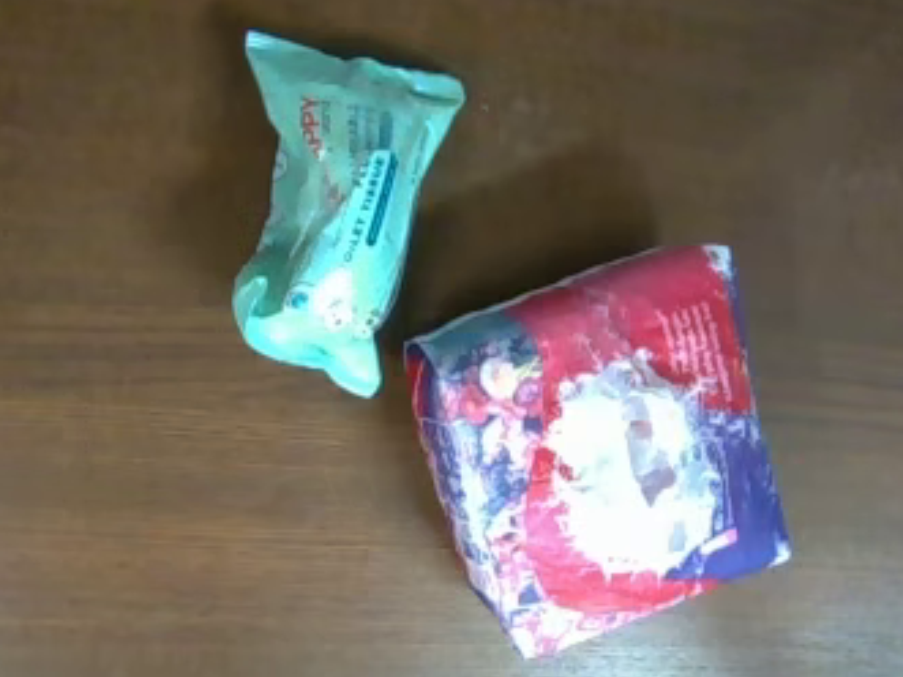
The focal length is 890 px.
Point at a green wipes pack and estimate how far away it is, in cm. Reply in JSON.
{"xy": [358, 113], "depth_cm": 31.2}
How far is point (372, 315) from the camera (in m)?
0.323
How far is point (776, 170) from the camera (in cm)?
37.7
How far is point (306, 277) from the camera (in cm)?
31.1
